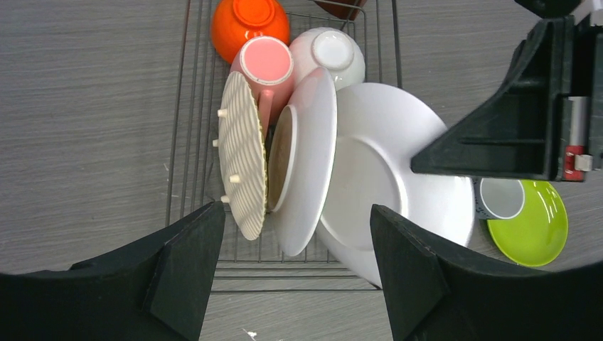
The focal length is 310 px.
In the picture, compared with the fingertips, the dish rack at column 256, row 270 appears lower.
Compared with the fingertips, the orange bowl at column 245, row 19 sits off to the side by 2.6 inches left.
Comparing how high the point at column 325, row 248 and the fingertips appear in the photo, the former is lower.
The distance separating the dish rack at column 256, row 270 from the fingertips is 11.3 inches.
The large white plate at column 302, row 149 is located 4.5 inches from the end effector's fingertips.
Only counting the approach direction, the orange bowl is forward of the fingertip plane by 12.1 inches.
